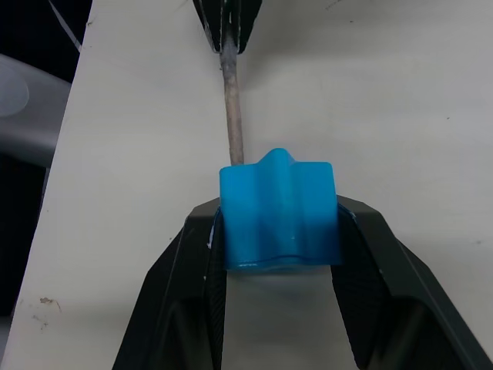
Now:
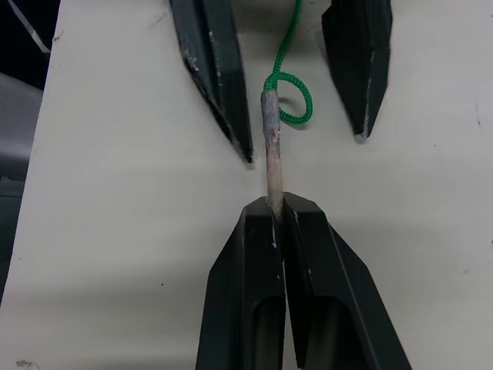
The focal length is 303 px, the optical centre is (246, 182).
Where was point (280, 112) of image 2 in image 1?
moved
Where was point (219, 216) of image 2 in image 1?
hidden
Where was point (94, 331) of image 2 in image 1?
[111, 281]
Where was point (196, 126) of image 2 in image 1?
[218, 94]
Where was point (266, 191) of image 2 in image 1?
moved
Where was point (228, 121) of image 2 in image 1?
moved
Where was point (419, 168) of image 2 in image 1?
[446, 140]
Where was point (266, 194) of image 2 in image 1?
moved
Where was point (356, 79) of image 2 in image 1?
moved
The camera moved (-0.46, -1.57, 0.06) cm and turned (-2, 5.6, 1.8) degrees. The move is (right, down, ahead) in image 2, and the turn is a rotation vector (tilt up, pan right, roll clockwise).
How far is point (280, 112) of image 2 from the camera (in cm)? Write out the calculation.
Match in image 1: it moved, so can't triangulate
Depth ≈ 11.2 cm
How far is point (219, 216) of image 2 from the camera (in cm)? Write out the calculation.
Match in image 1: hidden, so can't triangulate
Depth ≈ 10.1 cm
